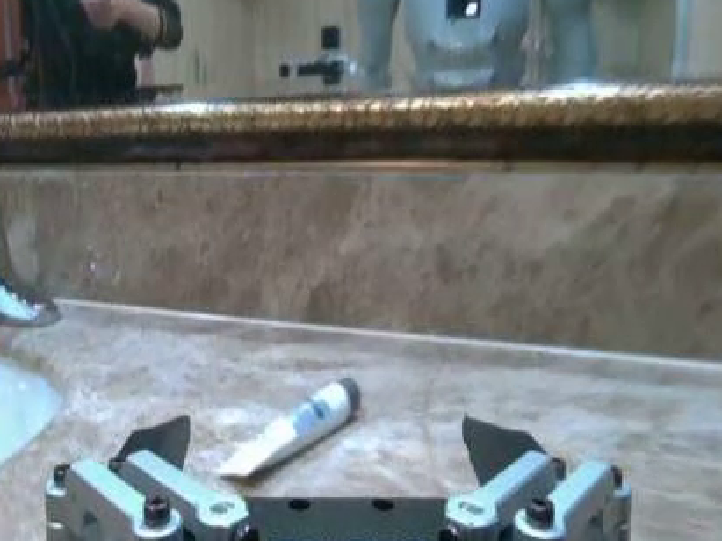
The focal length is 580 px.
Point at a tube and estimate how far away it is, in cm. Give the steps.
Pixel: (297, 427)
Opposite edges: (226, 478), (359, 389)
Apparent size = sqrt((359 - 226)**2 + (478 - 389)**2) = 160 px
Actual size ~ 11.3 cm
Depth = focal length * actual size / apparent size = 580 * 11.3 / 160 = 41.0 cm
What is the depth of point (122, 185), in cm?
67.2
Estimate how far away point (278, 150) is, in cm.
59.8
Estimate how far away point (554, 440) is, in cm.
38.6
